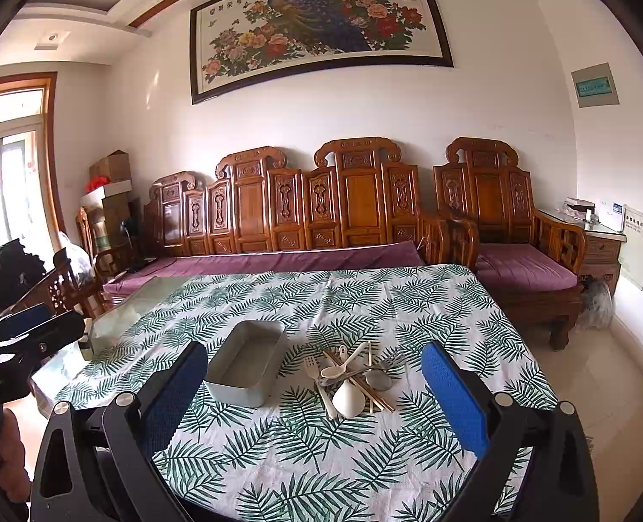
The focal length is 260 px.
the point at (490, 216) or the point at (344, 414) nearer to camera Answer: the point at (344, 414)
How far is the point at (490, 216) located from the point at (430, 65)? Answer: 103 cm
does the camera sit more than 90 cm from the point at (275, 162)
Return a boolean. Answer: true
